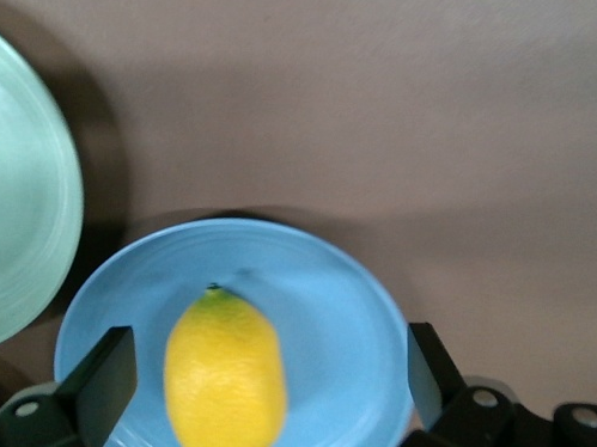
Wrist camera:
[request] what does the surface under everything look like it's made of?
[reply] It's a plain, smooth brownish-grey surface, but the exact material isn't clear from the photo.
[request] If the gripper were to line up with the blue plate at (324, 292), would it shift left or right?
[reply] Right
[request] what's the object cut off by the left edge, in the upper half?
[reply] a pale green plate
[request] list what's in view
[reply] A yellow lemon, a blue plate, part of a pale green plate and two black gripper fingers.
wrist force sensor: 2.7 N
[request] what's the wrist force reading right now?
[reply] 2.7 N
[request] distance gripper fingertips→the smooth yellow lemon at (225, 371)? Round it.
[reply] 7 centimeters
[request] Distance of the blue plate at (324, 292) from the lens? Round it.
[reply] 26 centimeters
